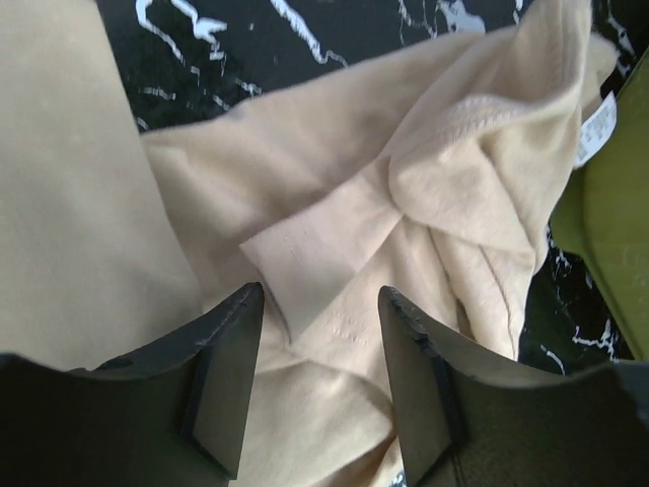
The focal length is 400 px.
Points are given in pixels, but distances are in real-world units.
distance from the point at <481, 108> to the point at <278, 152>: 7.7 cm
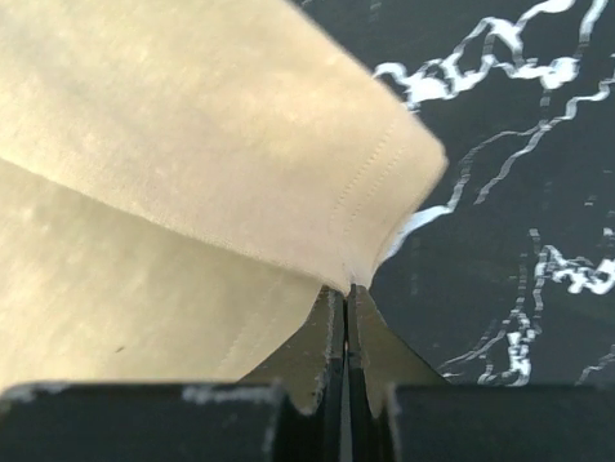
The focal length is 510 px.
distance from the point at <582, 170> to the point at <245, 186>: 16.0 cm
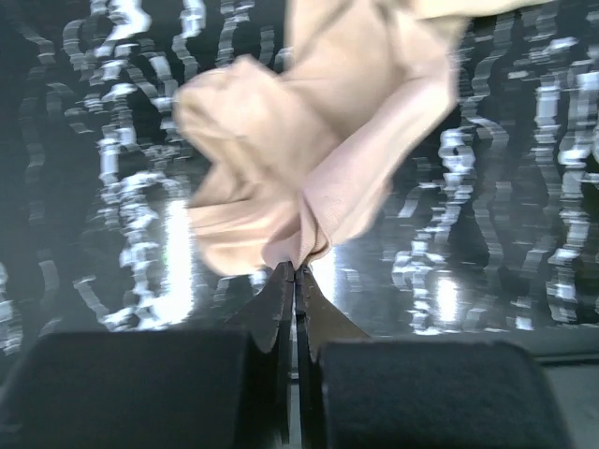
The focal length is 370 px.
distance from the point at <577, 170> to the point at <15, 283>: 54.5 cm
